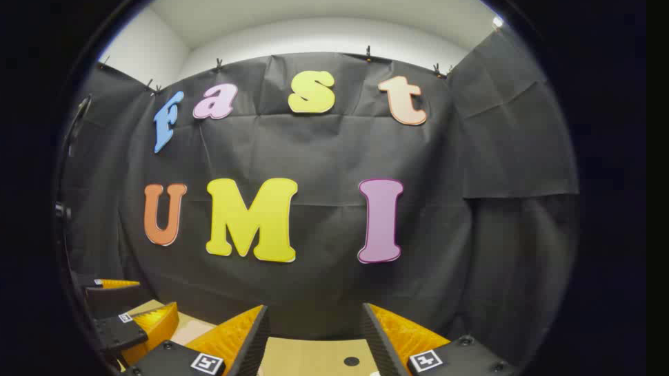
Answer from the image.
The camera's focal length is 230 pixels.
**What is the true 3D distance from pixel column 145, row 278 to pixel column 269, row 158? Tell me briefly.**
Somewhere around 89.7 cm.

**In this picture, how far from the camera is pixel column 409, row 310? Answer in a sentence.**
It's about 71.4 cm away.

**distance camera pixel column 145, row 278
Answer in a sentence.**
The depth is 71.9 cm.

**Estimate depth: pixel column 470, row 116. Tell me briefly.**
About 86.8 cm from the camera.

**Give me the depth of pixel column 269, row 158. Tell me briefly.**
Looks like 78.2 cm.

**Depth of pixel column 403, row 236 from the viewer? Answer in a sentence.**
It's roughly 77.1 cm from the lens.

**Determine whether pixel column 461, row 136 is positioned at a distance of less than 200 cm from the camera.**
Yes

